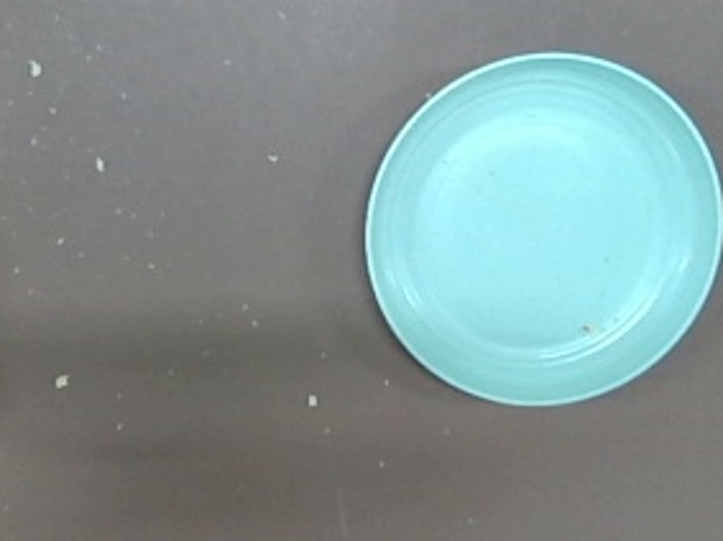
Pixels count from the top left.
Q: If the blue plate at <542, 238> were knocked straight sideways toward the farther of the photo's left and right edges, which edge would it head for, left or right? Answer in JSON.
A: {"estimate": "left"}
Q: Of the right or left border of the picture, which does the blue plate at <542, 238> sit away from? Answer in JSON.
A: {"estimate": "left"}
